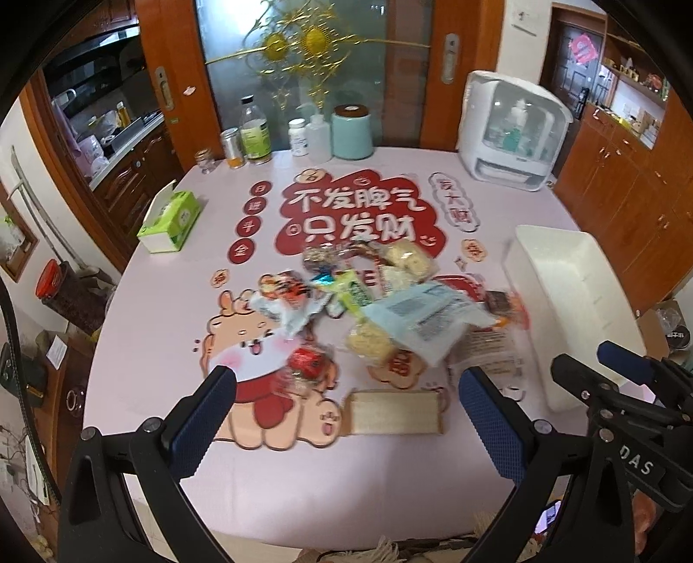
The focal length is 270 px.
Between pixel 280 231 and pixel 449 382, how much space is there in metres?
0.388

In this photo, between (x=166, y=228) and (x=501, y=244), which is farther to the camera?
(x=501, y=244)

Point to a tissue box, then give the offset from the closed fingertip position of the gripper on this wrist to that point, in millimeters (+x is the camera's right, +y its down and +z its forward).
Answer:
(171, 221), offset (-339, -176, 300)

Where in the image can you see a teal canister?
[352, 132]

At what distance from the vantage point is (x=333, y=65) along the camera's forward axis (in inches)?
19.31

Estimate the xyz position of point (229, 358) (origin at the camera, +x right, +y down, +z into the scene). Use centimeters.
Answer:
(-16.4, 9.3, 35.0)

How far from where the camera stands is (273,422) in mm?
303

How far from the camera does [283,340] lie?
36.6 centimetres

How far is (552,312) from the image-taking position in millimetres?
291

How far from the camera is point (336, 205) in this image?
1.717 ft

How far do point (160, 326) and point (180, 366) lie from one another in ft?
0.304

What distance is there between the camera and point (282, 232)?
19.02 inches

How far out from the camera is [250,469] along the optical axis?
0.875 feet

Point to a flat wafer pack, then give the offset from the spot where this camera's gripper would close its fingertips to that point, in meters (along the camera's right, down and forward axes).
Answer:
(394,412), offset (0.061, 0.109, 0.167)

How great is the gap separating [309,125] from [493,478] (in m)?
0.766

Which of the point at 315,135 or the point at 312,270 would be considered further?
the point at 315,135

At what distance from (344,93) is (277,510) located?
2.884 ft

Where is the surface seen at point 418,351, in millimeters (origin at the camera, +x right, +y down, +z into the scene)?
(79, 62, 273)

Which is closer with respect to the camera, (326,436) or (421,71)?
(326,436)

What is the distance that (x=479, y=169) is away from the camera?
56.2 centimetres
